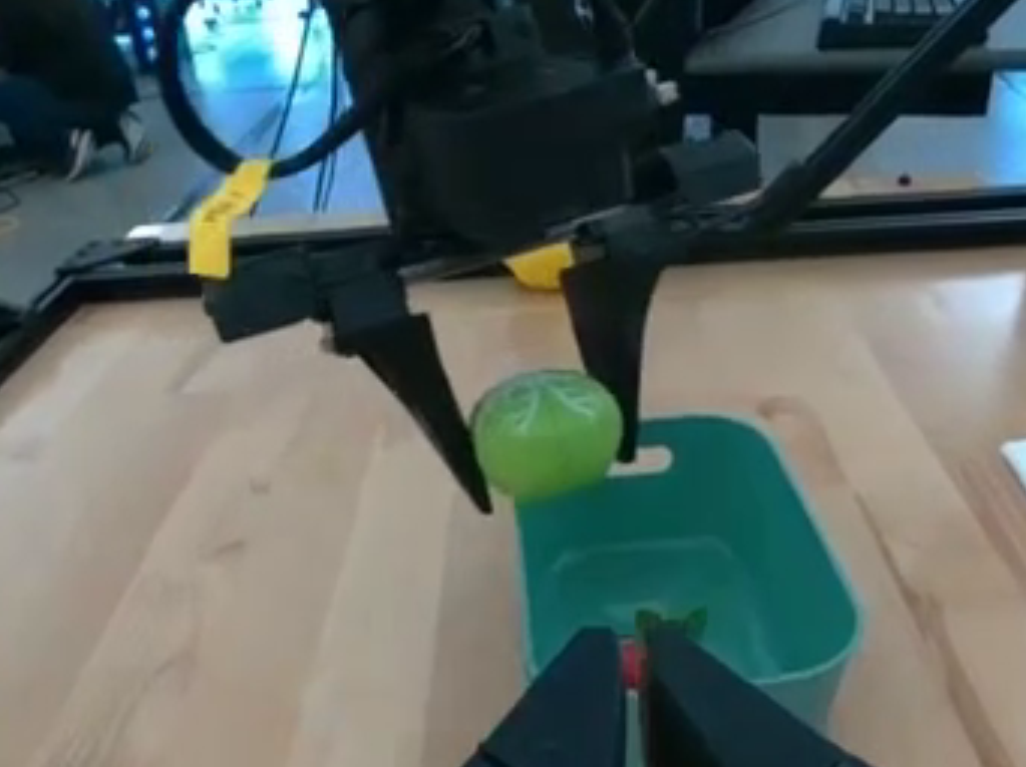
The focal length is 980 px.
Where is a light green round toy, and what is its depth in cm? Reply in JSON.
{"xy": [549, 422], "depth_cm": 29.7}
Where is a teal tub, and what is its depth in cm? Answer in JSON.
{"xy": [681, 536], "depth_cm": 40.8}
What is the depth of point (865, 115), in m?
0.65
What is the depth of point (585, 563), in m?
0.41
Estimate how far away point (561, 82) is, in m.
0.24
